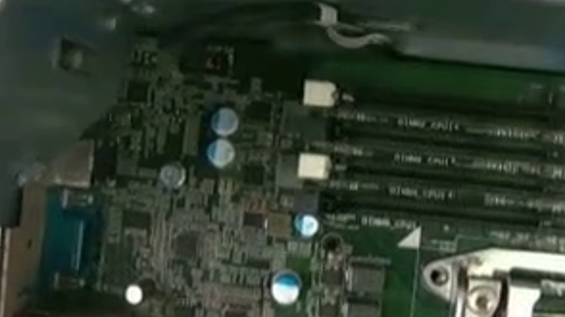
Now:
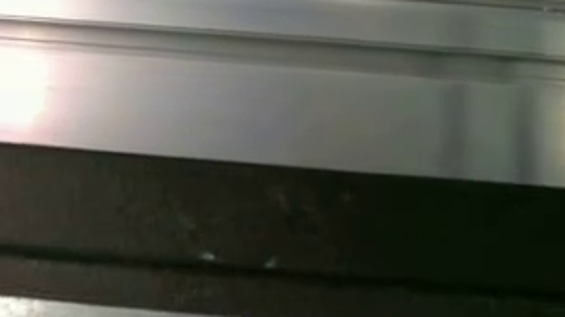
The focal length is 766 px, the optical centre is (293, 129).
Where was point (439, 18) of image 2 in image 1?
out of view
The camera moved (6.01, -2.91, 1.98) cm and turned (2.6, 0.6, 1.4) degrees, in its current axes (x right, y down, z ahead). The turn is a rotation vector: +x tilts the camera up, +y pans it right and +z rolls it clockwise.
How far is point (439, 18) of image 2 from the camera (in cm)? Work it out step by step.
Match in image 1: out of view, so can't triangulate
Depth ≈ 24.1 cm
